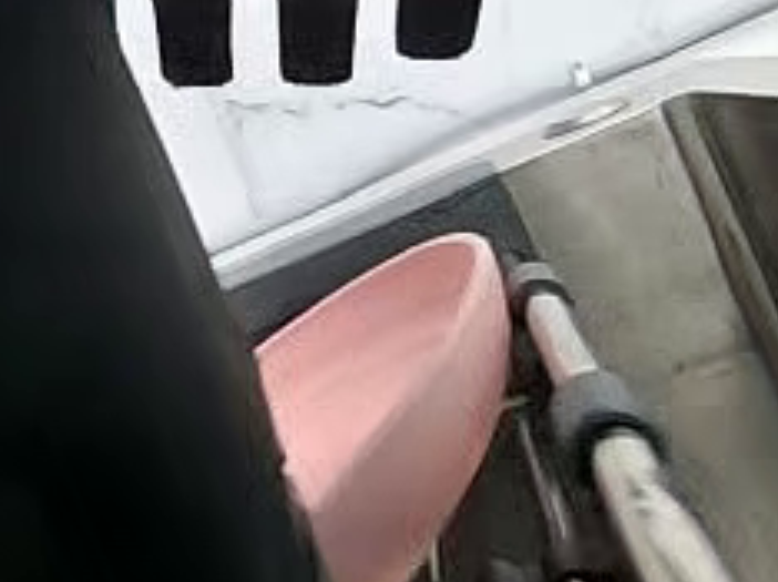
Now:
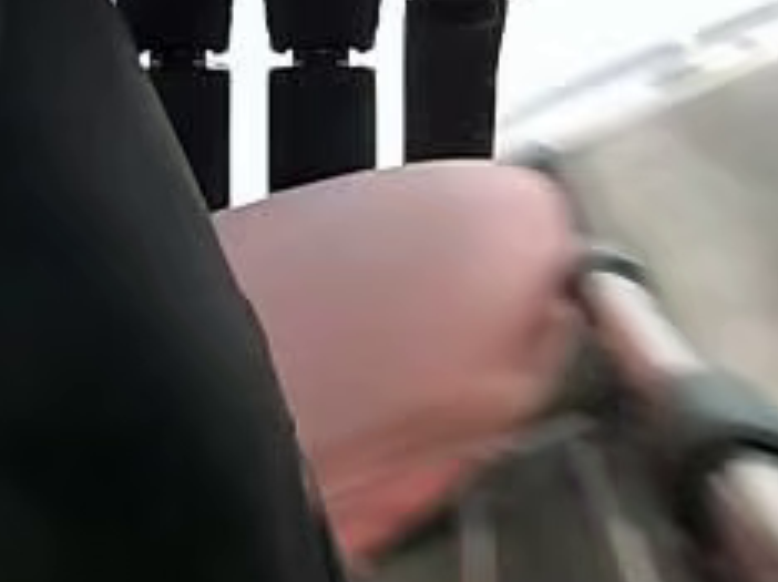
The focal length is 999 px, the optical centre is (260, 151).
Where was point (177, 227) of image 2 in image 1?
on the gripper
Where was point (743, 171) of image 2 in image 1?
[611, 214]
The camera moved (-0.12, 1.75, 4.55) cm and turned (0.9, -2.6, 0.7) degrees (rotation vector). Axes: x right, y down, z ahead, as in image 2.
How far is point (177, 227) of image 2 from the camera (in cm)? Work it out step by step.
Same point in image 1: it moves with the camera, so can't triangulate
Depth ≈ 6.3 cm
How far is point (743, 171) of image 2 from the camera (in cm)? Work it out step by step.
Same point in image 1: (611, 214)
Lens distortion: small
Corrected for the turn = (611, 214) rotated by (-0.9, 2.6, -0.7) degrees = (664, 226)
Disparity in x = 664 - 743 = -79 px
Pixels from centre = 664 - 260 = 404 px
Depth = (focal length · move right - pixels from centre · move ahead) / disparity = (999 · (-0.12) - 404 · 4.55) / (-79) = (-119.88 - 1838.2) / (-79) = -1958.08 / (-79) = 24.8 cm
